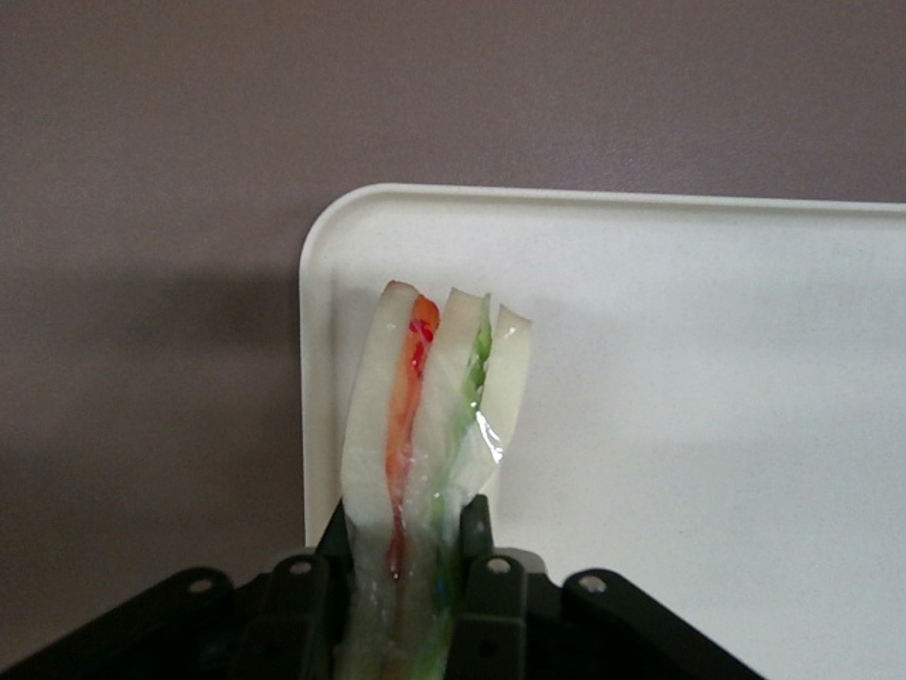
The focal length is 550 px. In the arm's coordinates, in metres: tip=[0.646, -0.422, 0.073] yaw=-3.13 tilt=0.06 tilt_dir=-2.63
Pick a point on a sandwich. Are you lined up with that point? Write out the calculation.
Sandwich: at (425, 439)
Spot straight below the gripper: (416, 523)
Error right in the image ≈ 0.003 m
Error up in the image ≈ 0.033 m
Image right, in the arm's axes = (cos(yaw), sin(yaw)) = (cos(-3.13), sin(-3.13)) = (-1.000, -0.012)
Image up, in the arm's axes = (-sin(yaw), cos(yaw)) = (0.012, -1.000)
Move = error right · image right + error up · image up = 0.003 · (-1.000, -0.012) + 0.033 · (0.012, -1.000) = (-0.003, -0.033) m
Target = tip + move = (0.646, -0.422) + (-0.003, -0.033) = (0.643, -0.455) m
Length of the move = √((-0.003)² + (-0.033)²) = 0.033 m
Lined up (within 0.02 m)? 0.033 ≥ 0.02, so no
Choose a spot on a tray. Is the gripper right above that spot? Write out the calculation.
Tray: at (680, 354)
Spot straight below the gripper: (416, 523)
Error right in the image ≈ 0.108 m
Error up in the image ≈ 0.039 m
Image right, in the arm's axes = (cos(yaw), sin(yaw)) = (cos(-3.13), sin(-3.13)) = (-1.000, -0.012)
Image up, in the arm's axes = (-sin(yaw), cos(yaw)) = (0.012, -1.000)
Move = error right · image right + error up · image up = 0.108 · (-1.000, -0.012) + 0.039 · (0.012, -1.000) = (-0.108, -0.040) m
Target = tip + move = (0.646, -0.422) + (-0.108, -0.040) = (0.538, -0.462) m
Length of the move = √((-0.108)² + (-0.040)²) = 0.115 m
Lined up (within 0.02 m)? 0.115 ≥ 0.02, so no
